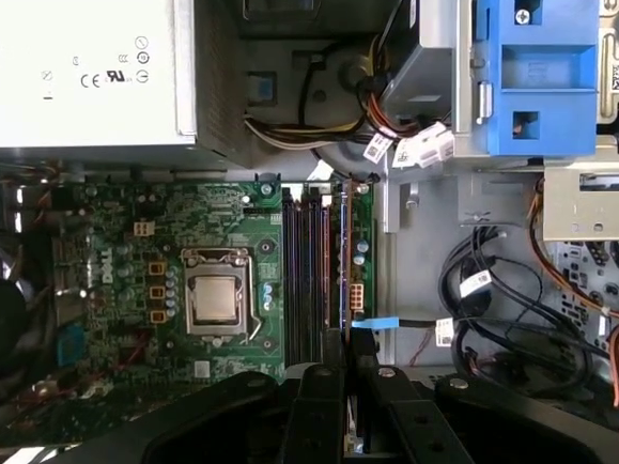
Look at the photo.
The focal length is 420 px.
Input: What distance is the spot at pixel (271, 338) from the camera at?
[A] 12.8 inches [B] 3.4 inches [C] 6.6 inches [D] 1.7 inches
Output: A
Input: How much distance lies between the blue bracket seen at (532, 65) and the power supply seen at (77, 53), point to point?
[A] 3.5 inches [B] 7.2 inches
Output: B
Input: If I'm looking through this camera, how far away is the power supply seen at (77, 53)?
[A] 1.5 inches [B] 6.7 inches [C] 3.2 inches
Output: B
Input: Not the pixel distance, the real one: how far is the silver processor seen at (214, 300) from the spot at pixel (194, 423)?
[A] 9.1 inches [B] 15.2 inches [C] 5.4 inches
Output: A
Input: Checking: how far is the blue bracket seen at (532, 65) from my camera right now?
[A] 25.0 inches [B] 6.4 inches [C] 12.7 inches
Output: B
